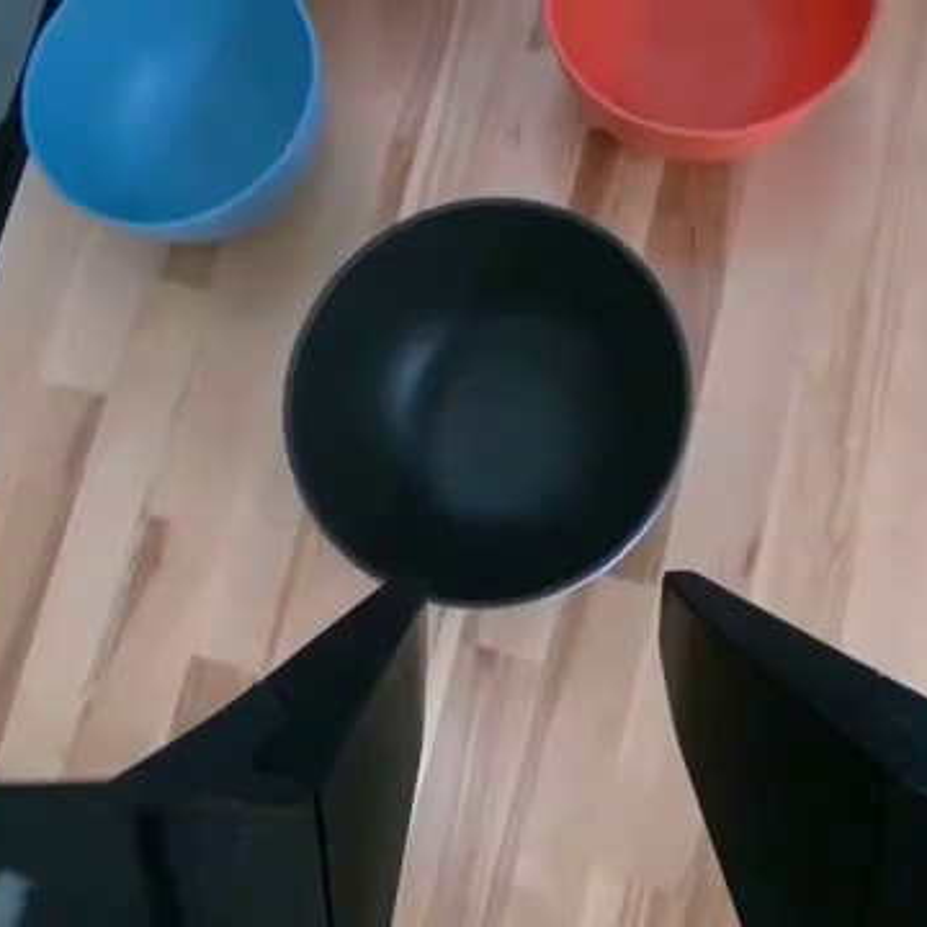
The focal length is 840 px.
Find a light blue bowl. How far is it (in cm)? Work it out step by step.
Position in the image: (168, 81)
Endpoints: (24, 121), (323, 121)
Size in pixels = 323 - 24 = 299 px
Physical size ~ 15.1 cm
Distance = focal length * physical size / size in pixels = 840 * 15.1 / 299 = 42.4 cm
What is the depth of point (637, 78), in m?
0.441
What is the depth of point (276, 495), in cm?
44.1
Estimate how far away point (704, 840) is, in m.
0.393
